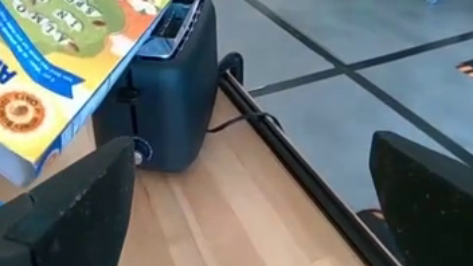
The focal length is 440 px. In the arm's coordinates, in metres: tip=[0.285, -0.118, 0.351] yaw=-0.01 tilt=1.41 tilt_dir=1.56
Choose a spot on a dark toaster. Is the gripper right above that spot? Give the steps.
Dark toaster: at (171, 77)
Where the gripper would land: below the image
Error right in the image ~ -0.051 m
Error up in the image ~ 0.373 m
Image right, in the arm's axes = (cos(yaw), sin(yaw)) = (cos(-0.01), sin(-0.01)) = (1.000, -0.010)
Image up, in the arm's axes = (-sin(yaw), cos(yaw)) = (0.010, 1.000)
Move = error right * image right + error up * image up = -0.051 * (1.000, -0.010) + 0.373 * (0.010, 1.000) = (-0.047, 0.374) m
Goal = tip + move = (0.285, -0.118) + (-0.047, 0.374) = (0.238, 0.256) m
Length of the move = sqrt((-0.047)**2 + 0.374**2) = 0.377 m
Lined up (within 0.02 m)? 0.377 >= 0.02, so no
